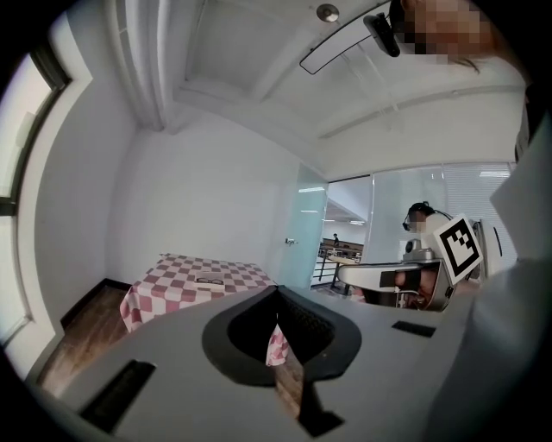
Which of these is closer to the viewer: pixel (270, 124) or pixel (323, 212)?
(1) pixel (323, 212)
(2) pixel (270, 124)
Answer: 2
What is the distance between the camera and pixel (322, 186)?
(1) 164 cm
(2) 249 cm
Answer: 2
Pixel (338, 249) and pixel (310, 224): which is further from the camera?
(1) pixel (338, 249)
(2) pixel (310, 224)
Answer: 1
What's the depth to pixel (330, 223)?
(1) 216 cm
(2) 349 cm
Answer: 2
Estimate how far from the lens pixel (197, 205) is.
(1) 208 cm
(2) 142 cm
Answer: 2
